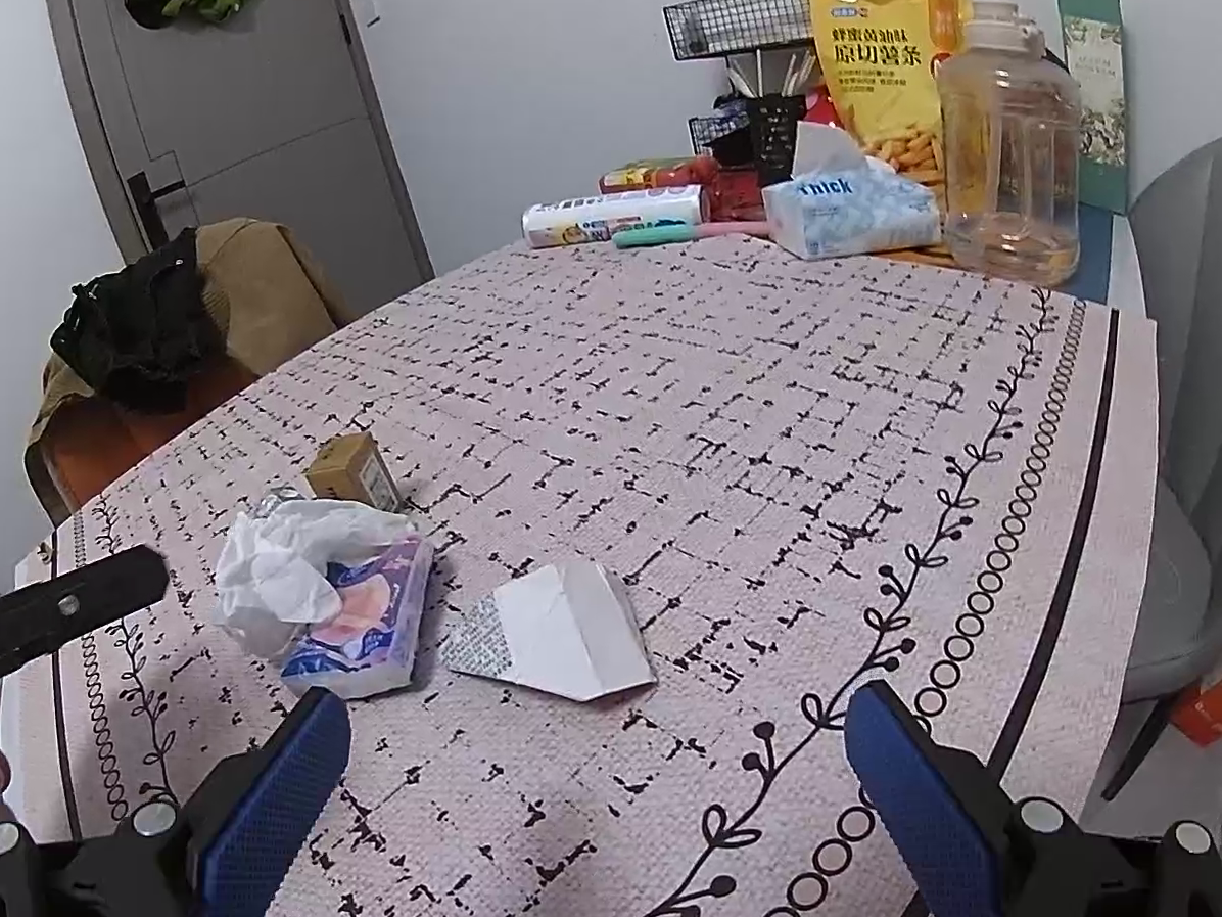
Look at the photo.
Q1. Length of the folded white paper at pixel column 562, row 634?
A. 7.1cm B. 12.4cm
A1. A.

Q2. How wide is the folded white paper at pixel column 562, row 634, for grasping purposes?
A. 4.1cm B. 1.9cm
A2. A.

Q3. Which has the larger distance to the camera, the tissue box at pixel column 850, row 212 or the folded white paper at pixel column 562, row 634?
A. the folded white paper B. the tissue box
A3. B.

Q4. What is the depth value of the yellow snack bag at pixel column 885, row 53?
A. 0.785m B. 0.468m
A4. B.

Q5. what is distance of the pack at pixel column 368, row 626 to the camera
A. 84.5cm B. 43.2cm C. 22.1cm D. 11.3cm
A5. C.

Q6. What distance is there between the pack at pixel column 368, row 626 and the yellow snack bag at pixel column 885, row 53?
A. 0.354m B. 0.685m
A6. B.

